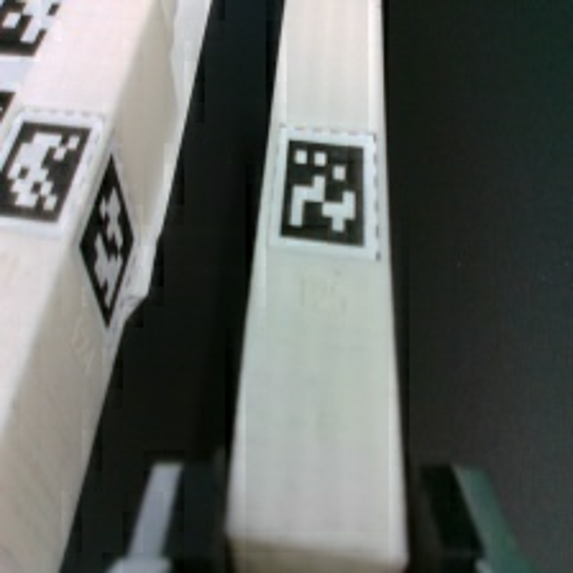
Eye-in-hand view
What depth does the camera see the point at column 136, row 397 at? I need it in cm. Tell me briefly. I'd say 11.4 cm.
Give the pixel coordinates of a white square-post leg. column 321, row 333
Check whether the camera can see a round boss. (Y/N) N
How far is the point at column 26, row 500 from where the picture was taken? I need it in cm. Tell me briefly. Its depth is about 8.3 cm.
